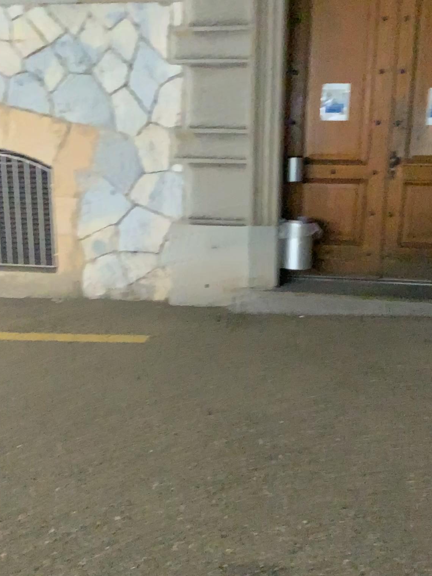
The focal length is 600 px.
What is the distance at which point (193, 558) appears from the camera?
7.43 ft

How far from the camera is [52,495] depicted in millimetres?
2682

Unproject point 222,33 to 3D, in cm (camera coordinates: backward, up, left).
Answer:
(-475, 204, -5)

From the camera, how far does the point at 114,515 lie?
2525 mm

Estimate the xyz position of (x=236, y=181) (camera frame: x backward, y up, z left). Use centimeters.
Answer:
(-495, 89, -17)

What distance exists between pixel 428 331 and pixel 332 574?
2674 mm

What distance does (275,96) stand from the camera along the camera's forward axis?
186 inches

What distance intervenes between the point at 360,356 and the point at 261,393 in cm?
87

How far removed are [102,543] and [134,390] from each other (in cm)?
137

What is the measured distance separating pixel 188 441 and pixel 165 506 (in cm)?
53

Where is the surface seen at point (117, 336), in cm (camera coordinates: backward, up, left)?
(-460, -37, 75)

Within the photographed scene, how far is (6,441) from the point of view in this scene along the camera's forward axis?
10.3 ft

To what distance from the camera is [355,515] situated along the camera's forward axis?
2.46 m

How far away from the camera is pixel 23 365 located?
13.5ft

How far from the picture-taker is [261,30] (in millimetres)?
4577

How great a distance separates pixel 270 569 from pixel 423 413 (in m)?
1.44

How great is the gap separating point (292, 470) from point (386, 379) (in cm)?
116

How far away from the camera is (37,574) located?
221 cm
